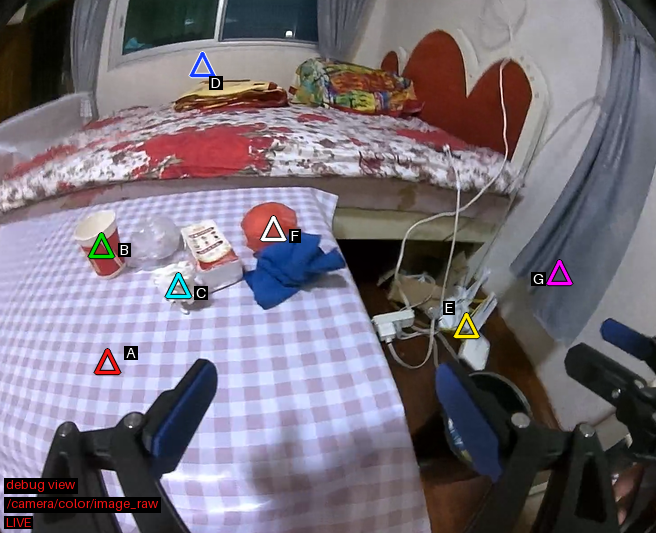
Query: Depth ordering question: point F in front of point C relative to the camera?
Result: no
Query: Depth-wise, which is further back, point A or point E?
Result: point E
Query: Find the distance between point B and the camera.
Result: 0.265 meters
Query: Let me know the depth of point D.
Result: 1.463 meters
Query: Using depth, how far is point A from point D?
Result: 2.147 meters
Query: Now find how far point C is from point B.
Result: 0.142 meters
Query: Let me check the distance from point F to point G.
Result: 0.663 meters
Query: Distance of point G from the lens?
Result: 0.502 meters
